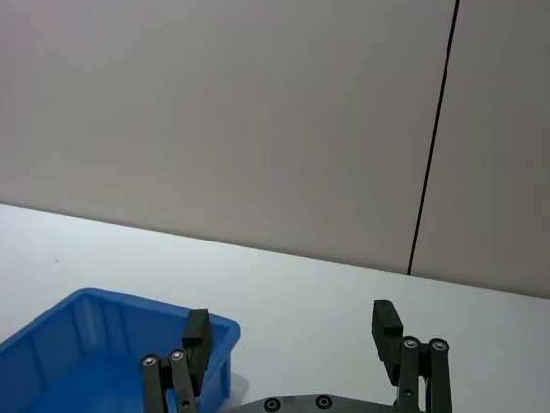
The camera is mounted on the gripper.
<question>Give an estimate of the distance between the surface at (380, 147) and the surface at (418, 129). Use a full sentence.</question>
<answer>distance from the surface at (380, 147) to the surface at (418, 129) is roughly 5.2 cm</answer>
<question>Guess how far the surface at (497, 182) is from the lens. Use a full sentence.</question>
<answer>The surface at (497, 182) is at a depth of 49.2 cm.</answer>
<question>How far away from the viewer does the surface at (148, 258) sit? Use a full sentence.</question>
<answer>In camera coordinates, the surface at (148, 258) has a depth of 58.7 cm.</answer>
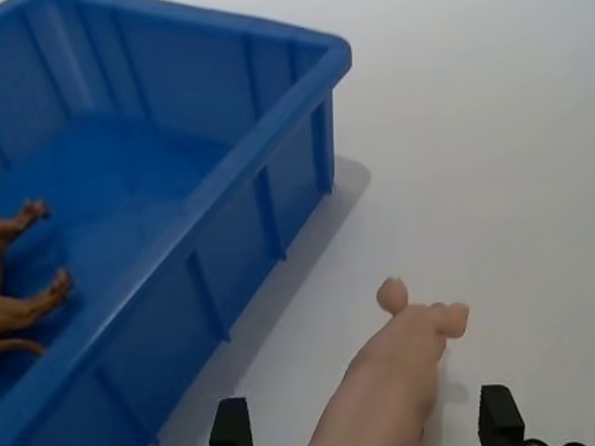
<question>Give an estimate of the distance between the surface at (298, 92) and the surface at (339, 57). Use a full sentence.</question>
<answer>distance from the surface at (298, 92) to the surface at (339, 57) is roughly 3.1 cm</answer>
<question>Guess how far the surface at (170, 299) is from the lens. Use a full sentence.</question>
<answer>The surface at (170, 299) is at a depth of 18.3 cm.</answer>
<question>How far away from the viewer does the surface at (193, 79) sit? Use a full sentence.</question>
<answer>In camera coordinates, the surface at (193, 79) has a depth of 29.8 cm.</answer>
